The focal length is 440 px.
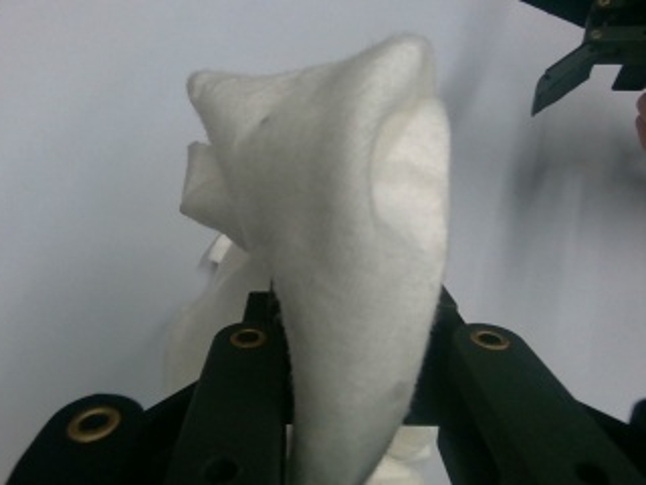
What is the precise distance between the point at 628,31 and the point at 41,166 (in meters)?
0.346

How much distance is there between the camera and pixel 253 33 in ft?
1.070

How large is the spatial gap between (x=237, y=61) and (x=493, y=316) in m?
0.249

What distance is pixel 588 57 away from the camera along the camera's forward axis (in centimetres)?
25.5

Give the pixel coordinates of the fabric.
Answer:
(350, 263)

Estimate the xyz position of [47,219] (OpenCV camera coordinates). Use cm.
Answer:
(-15.9, -1.3, 24.4)

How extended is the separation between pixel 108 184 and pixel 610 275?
0.345 metres

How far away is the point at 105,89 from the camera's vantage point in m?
0.282

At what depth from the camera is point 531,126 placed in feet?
1.159

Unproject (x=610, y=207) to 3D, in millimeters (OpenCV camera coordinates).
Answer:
(219, -27, 342)

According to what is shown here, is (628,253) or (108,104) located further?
(628,253)

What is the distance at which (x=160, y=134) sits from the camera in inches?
11.03

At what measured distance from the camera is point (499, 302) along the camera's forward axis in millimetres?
291

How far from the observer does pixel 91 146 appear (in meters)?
0.266

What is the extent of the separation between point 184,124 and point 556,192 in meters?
0.274

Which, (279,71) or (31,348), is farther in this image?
(279,71)

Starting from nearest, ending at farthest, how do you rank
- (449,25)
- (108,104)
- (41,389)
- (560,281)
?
(41,389) → (108,104) → (560,281) → (449,25)

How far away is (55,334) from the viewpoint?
0.732 feet
